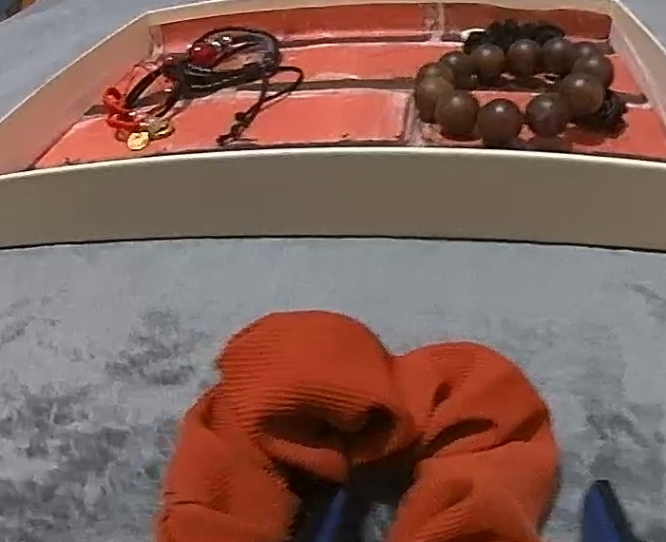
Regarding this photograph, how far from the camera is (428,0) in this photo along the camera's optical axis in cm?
36.4

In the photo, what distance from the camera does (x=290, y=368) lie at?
103 mm

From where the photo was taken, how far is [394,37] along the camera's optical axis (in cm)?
37.0

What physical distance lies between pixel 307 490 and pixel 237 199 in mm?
116

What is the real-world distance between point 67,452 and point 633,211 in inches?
7.28

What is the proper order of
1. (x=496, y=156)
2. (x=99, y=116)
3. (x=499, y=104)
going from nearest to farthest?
(x=496, y=156), (x=499, y=104), (x=99, y=116)

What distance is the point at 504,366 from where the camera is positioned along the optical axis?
118 millimetres

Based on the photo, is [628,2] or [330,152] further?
[628,2]

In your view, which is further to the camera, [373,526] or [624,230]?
[624,230]

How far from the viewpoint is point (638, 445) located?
0.127 metres

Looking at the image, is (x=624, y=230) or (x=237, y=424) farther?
(x=624, y=230)

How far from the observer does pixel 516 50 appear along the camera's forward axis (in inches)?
11.14

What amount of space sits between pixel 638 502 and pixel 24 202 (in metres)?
0.234

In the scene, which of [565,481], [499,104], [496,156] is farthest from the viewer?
[499,104]

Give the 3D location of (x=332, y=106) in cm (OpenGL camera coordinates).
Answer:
(-0.3, 8.2, -28.8)

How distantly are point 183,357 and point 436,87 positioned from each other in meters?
0.164

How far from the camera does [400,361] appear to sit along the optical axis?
11.9 centimetres

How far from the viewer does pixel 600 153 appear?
23.3cm

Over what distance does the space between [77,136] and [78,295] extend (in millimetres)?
154

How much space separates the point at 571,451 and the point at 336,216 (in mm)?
106

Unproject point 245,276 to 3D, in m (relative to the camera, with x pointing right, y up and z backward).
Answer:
(-0.029, -0.001, -0.191)

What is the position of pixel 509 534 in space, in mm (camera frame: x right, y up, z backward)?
(28, -43, -85)

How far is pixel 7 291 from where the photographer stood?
0.682 ft
